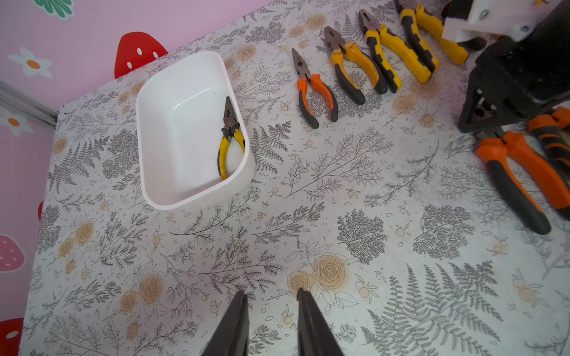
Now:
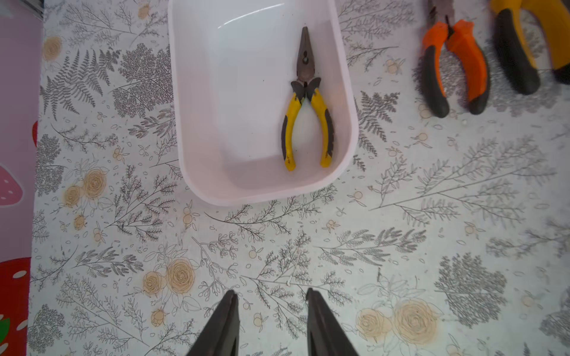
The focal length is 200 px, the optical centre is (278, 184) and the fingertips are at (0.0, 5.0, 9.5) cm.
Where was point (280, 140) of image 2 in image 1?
[217, 166]
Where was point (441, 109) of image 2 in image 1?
[314, 123]
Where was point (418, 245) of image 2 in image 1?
[320, 213]
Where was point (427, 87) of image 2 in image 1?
[304, 113]
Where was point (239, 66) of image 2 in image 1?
[188, 128]
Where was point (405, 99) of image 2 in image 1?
[295, 123]
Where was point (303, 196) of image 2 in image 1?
[238, 200]
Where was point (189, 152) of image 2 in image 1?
[151, 187]
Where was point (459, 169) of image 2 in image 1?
[335, 157]
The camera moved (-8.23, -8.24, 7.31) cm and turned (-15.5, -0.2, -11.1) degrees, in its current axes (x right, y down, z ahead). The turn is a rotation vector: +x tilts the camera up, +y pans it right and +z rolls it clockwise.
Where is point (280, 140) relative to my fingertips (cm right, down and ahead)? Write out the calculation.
Match in image 1: (217, 166)
Lens distortion: small
Without the rotation = (217, 166) rotated by (15.5, 0.2, 11.1) degrees = (224, 96)
Parallax in x = 224 - 280 = -56 px
Pixels from centre = 224 - 278 = -54 px
Depth = (focal length * move right - pixels from centre * move ahead) / parallax = (200 * (-8.23) - (-54) * 7.31) / (-56) = (-1646 - (-394.74)) / (-56) = -1251.26 / (-56) = 22.3 cm
Right of the camera ≈ 0.2 cm
Down from the camera ≈ -4.6 cm
Offset = (right, down, depth) - fingertips = (0.2, -4.6, 22.3) - (0.0, 5.0, 9.5) = (0.2, -9.6, 12.8) cm
Between the fingers? no
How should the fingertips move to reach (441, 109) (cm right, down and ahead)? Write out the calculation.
Match in image 1: (314, 123)
Lens distortion: small
Without the rotation = (314, 123) rotated by (15.5, 0.2, 11.1) degrees = (338, 67)
Parallax in x = 338 - 441 = -103 px
Pixels from centre = 338 - 278 = 60 px
Depth = (focal length * move right - pixels from centre * move ahead) / parallax = (200 * (-8.23) - 60 * 7.31) / (-103) = (-1646 - 438.6) / (-103) = -2084.6 / (-103) = 20.2 cm
Right of the camera ≈ 16.6 cm
Down from the camera ≈ -7.2 cm
Offset = (right, down, depth) - fingertips = (16.6, -7.2, 20.2) - (0.0, 5.0, 9.5) = (16.6, -12.2, 10.7) cm
Between the fingers? no
